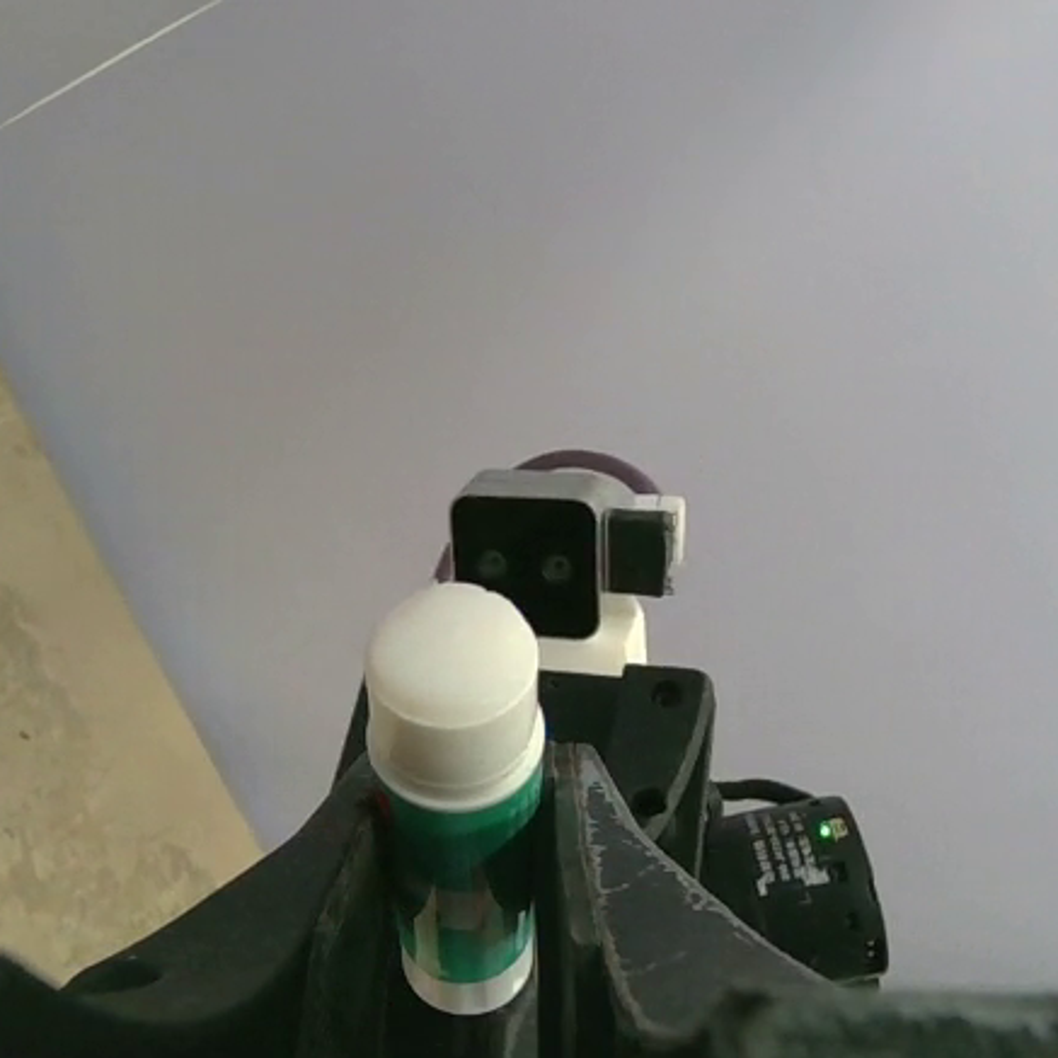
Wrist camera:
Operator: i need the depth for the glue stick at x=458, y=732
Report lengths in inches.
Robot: 4.1 in
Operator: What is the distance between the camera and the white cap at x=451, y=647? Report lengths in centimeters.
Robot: 10.5 cm
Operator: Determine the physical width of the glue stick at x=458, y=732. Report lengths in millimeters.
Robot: 17 mm
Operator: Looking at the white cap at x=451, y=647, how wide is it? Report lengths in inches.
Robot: 0.7 in
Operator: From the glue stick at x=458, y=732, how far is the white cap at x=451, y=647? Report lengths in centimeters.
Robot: 0.9 cm
